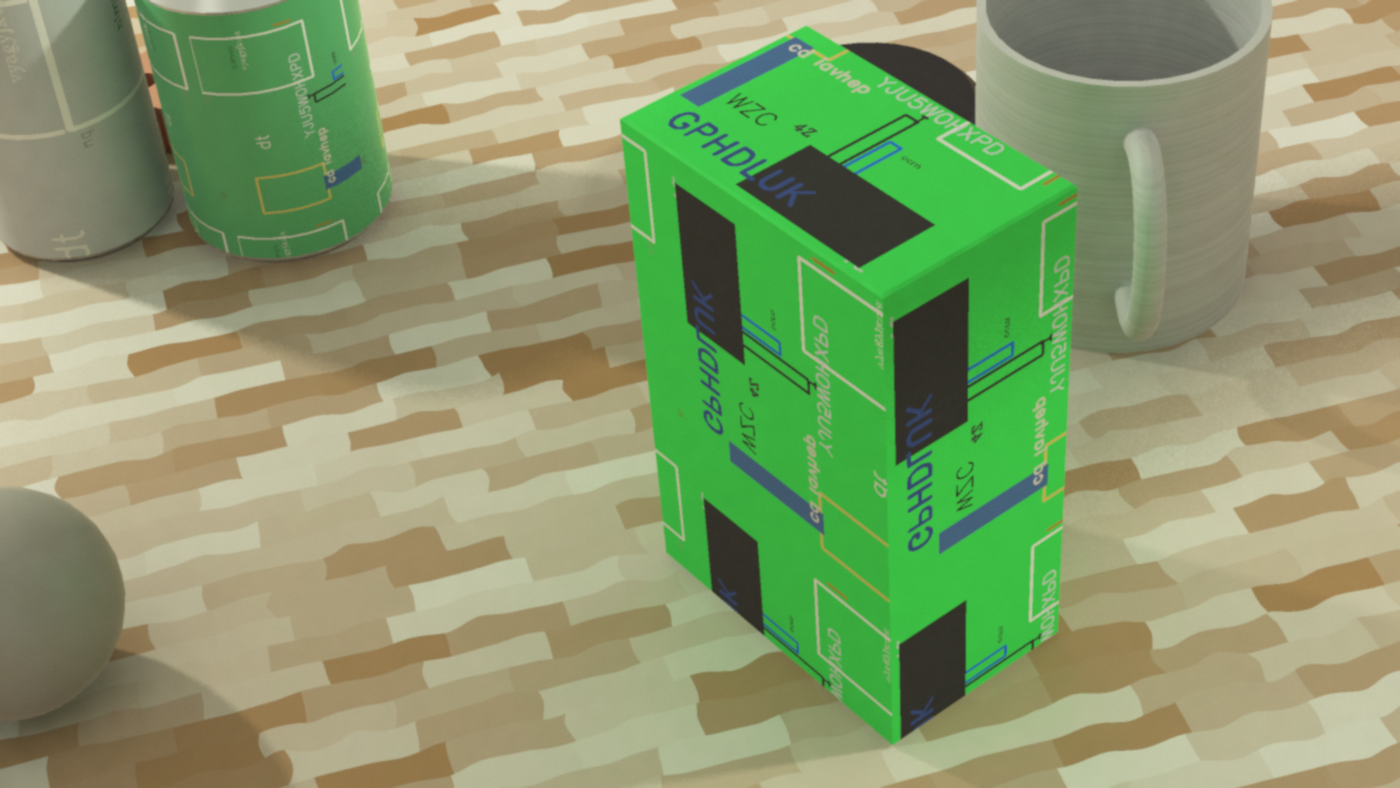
In terms of distance to the camera, between the box near (856, 370) and point (1081, 404) the larger belongs to point (1081, 404).
Of the two, the mug near (1137, 148) and point (1063, 357), the farther is the mug near (1137, 148).
The distance from the camera to point (174, 518) is 0.754 m.
Depth-wise, point (253, 59) exceeds point (753, 394) by 0.158 m.
The estimated distance from the mug near (1137, 148) to the box near (856, 370) is 0.174 m.
A straight line from point (17, 711) to point (253, 59) would be 0.238 m long.
